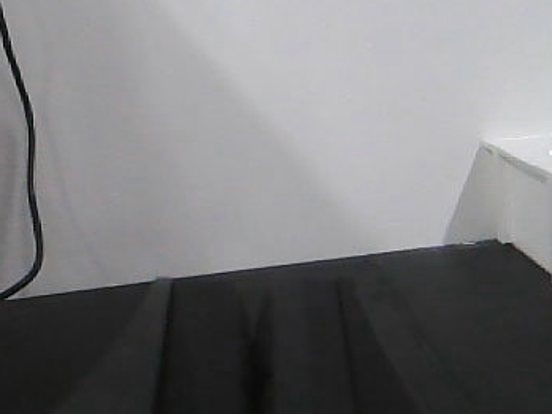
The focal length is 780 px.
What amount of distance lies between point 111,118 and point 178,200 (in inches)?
4.44

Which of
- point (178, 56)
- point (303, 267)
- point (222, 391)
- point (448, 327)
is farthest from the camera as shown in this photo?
point (303, 267)

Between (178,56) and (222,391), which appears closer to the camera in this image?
(222,391)

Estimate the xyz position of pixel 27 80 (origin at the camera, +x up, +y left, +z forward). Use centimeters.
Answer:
(13.1, 25.6, 79.5)

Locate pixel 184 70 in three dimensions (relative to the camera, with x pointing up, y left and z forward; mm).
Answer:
(143, 96, 810)

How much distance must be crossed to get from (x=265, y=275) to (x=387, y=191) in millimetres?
162

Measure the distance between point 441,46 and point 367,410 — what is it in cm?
78.6

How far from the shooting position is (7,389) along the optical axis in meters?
0.649

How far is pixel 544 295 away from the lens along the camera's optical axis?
0.718 meters

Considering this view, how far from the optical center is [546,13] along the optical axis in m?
0.831

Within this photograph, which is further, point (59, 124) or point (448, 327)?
point (59, 124)

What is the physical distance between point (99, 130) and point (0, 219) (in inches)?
5.49

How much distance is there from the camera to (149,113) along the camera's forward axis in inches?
32.10

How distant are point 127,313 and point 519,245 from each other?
40.3 cm

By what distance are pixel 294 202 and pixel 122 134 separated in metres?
0.198

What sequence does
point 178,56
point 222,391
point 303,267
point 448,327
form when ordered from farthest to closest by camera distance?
point 303,267
point 178,56
point 448,327
point 222,391

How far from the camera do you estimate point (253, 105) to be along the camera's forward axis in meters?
0.825

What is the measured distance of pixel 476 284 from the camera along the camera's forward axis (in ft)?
2.484

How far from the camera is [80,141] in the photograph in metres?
0.814

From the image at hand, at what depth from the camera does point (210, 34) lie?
80.4cm

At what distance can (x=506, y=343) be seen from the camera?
0.638m

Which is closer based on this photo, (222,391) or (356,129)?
(222,391)

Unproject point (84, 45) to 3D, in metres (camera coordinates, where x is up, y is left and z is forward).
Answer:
(0.167, 0.198, 0.793)
